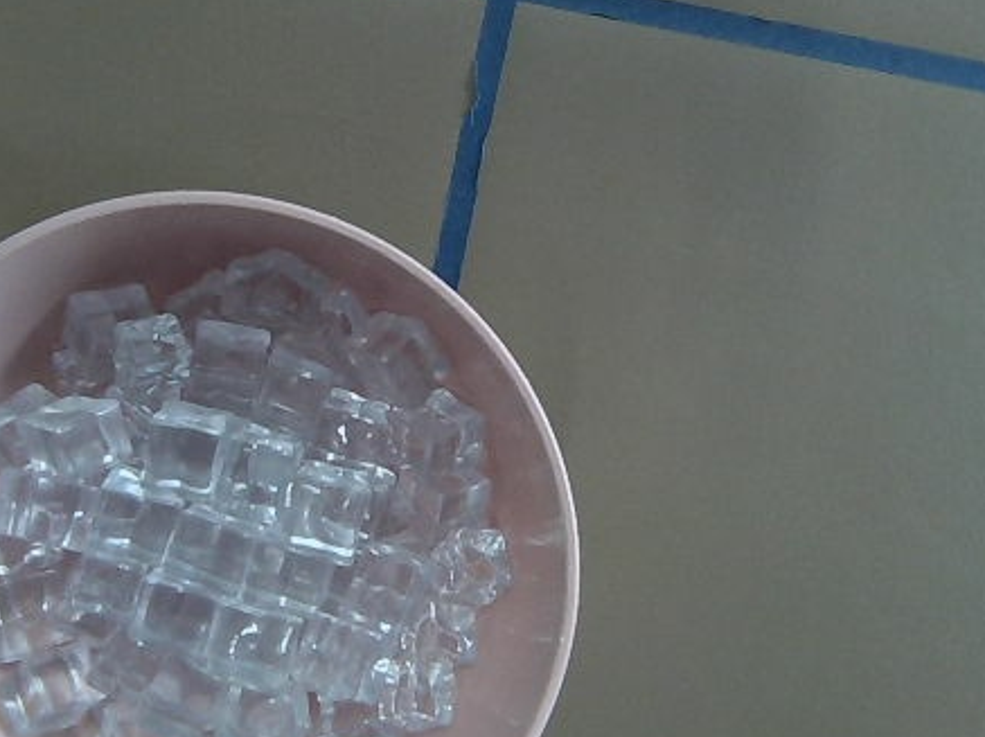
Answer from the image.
- Give me the depth of the ice at pixel (231, 354). Use cm. Round it.
- 32 centimeters
- Tell me how wide the ice at pixel (231, 354) is. Use cm. Round it.
- 2 centimeters
